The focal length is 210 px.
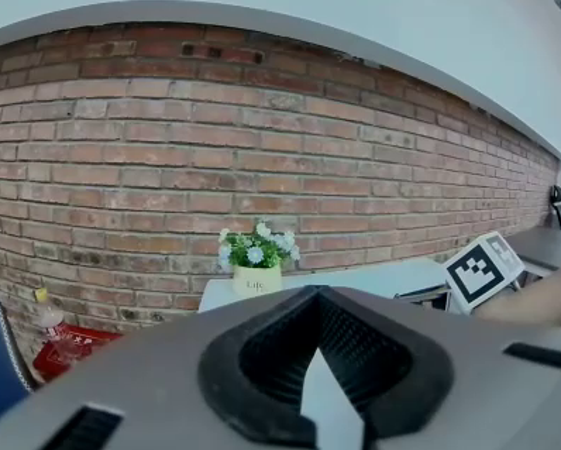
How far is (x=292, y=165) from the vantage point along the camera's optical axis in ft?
1.857

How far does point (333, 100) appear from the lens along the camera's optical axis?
534 mm

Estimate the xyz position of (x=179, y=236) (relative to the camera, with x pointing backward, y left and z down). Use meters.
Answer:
(-0.562, 0.270, 0.035)

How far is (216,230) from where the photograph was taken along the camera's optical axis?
576mm

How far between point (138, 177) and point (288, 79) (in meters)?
0.477

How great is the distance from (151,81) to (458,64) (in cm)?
95.1

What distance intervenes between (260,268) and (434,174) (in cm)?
71.5

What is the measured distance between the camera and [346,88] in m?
0.528

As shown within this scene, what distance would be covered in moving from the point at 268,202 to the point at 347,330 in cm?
50.9

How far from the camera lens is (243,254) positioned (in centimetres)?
49.4

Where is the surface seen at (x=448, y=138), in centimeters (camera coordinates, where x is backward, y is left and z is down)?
(-64.4, -67.3, -32.5)

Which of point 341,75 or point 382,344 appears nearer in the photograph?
point 382,344

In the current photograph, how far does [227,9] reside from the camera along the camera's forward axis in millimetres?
321

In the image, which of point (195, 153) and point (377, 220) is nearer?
point (195, 153)

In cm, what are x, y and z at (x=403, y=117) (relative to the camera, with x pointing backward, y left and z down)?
(-58.7, -41.9, -35.8)

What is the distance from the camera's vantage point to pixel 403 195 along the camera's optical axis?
0.663m

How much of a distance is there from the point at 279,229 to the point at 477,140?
3.212ft

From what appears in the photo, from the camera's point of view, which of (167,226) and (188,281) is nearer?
(167,226)

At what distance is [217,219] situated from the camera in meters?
0.569

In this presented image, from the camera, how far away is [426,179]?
2.191 ft

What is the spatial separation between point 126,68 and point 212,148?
1.094ft
